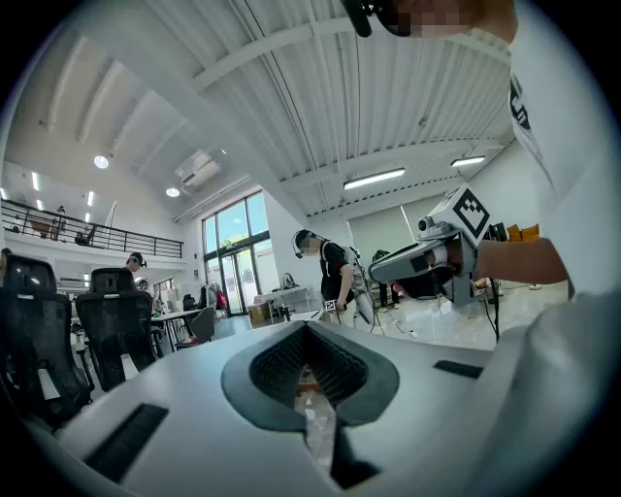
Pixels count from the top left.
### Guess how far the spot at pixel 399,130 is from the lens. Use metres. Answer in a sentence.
In this image, the depth of the spot at pixel 399,130 is roughly 1.56 m.

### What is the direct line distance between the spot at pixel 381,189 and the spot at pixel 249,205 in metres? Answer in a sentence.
From the spot at pixel 381,189 to the spot at pixel 249,205 it is 4.37 m.

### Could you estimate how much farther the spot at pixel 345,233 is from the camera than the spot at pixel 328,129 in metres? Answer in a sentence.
Relative to the spot at pixel 328,129, the spot at pixel 345,233 is further back by 2.38 m.

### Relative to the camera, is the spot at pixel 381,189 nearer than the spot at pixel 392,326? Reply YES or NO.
NO

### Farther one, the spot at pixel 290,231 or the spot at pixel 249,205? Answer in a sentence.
Comparing the spot at pixel 290,231 with the spot at pixel 249,205, the object at greater depth is the spot at pixel 249,205.

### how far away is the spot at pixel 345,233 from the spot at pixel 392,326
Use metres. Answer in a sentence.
A straight line from the spot at pixel 392,326 to the spot at pixel 345,233 would be 2.53 m long.

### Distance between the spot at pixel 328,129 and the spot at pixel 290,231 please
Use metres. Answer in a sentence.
distance from the spot at pixel 328,129 to the spot at pixel 290,231 is roughly 2.97 m

